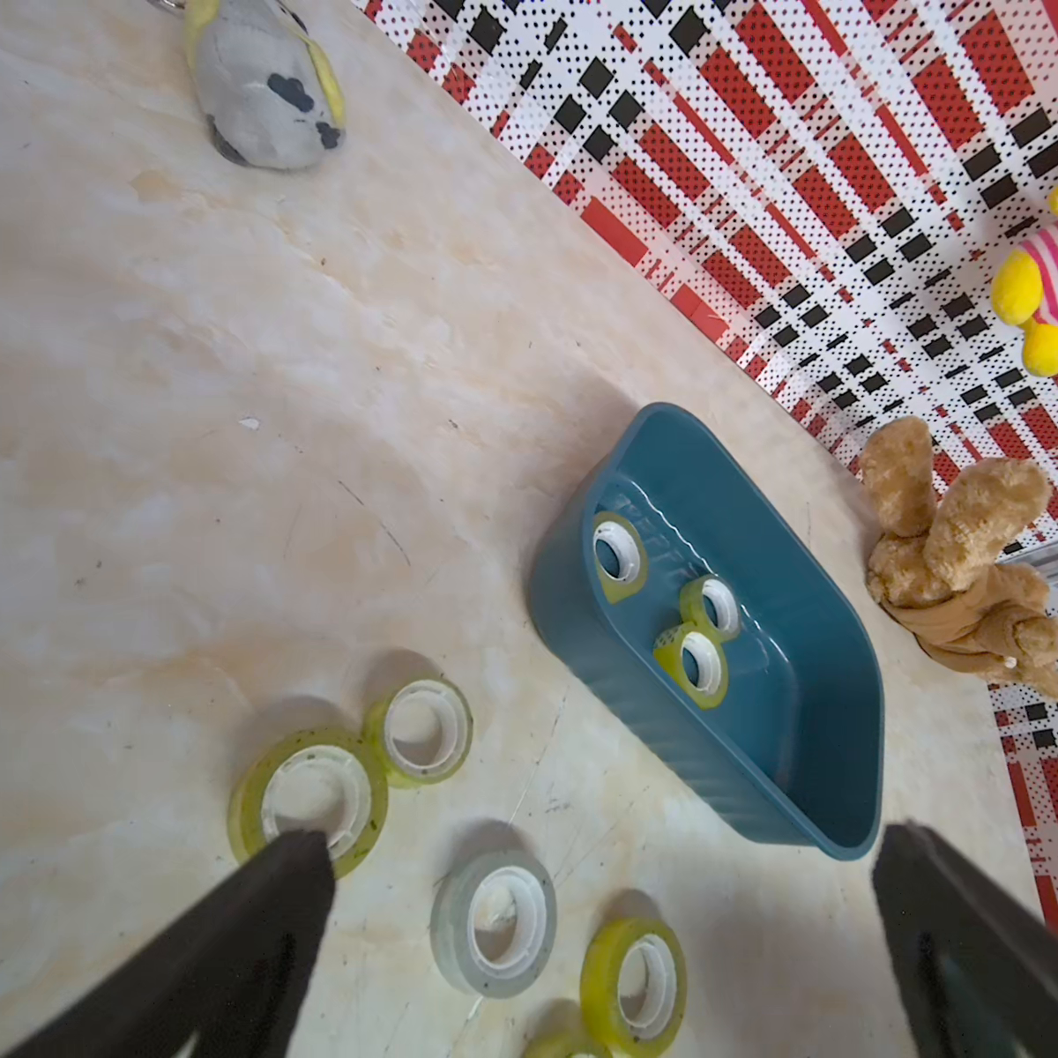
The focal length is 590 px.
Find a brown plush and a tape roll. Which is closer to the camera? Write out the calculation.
Brown plush: at (972, 604), depth: about 55.2 cm
Tape roll: at (313, 784), depth: about 21.9 cm
Comparison: 21.9 < 55.2
Answer: tape roll
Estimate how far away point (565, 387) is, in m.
0.40
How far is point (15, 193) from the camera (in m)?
0.22
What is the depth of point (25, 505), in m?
0.19
